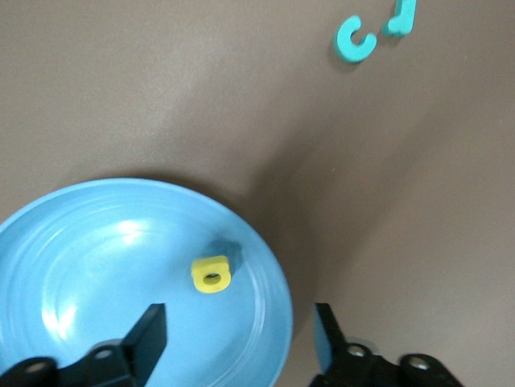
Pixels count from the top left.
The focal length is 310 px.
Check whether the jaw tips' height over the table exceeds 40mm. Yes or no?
Yes

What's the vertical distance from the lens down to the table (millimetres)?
206mm

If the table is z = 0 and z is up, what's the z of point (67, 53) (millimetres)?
0mm

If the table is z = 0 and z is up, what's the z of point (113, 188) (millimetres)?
22mm

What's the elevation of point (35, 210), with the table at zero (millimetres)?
23mm

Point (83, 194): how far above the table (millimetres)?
20mm

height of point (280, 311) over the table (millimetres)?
17mm

